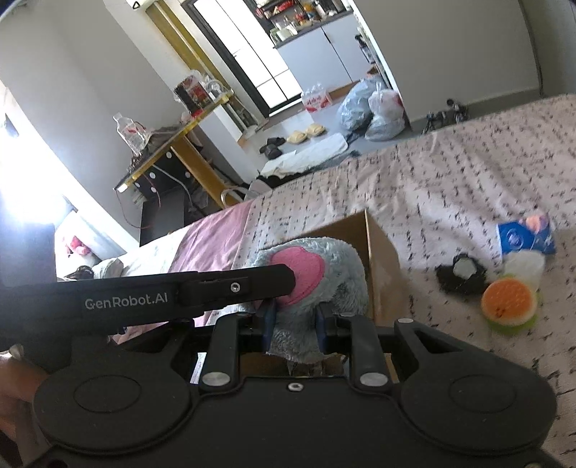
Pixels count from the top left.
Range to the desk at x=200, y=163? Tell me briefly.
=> Approximately 986 mm.
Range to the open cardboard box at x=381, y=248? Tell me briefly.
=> Approximately 254 mm.
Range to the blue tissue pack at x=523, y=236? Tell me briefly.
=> Approximately 218 mm.
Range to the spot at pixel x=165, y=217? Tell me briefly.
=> Approximately 1268 mm.
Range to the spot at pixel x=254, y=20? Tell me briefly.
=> Approximately 2270 mm.
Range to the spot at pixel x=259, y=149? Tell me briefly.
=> Approximately 2455 mm.
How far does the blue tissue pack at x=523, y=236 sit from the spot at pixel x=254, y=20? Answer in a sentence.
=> That's roughly 3266 mm.
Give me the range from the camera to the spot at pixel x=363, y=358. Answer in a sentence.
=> It's about 66 mm away.
